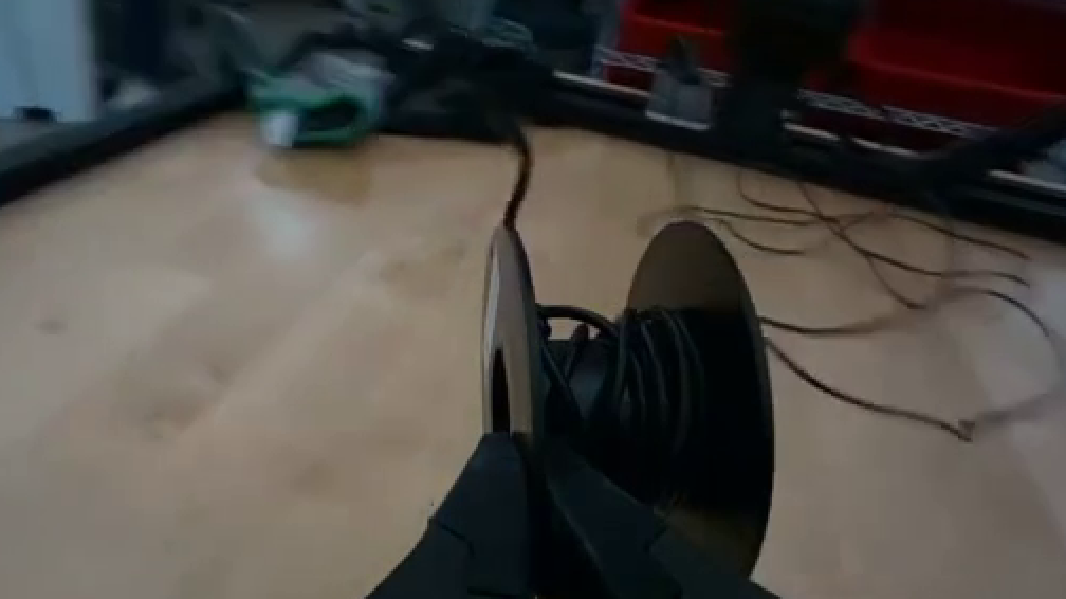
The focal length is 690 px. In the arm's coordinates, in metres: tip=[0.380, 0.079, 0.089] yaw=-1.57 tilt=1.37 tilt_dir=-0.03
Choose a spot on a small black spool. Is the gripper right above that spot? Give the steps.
Small black spool: pixel (627, 390)
Spot straight below the gripper: (535, 469)
Error right in the picture ≈ 0.019 m
Error up in the picture ≈ 0.022 m
Picture right, in the arm's axes = (cos(yaw), sin(yaw)) = (cos(-1.57), sin(-1.57)) = (0.001, -1.000)
Picture up, in the arm's axes = (-sin(yaw), cos(yaw)) = (1.000, 0.001)
Move = error right * picture right + error up * picture up = 0.019 * (0.001, -1.000) + 0.022 * (1.000, 0.001) = (0.022, -0.019) m
Target = tip + move = (0.380, 0.079) + (0.022, -0.019) = (0.402, 0.060) m
Distance to move = sqrt(0.022^2 + (-0.019)^2) = 0.029 m
Lined up (within 0.02 m)? 0.029 >= 0.02, so no
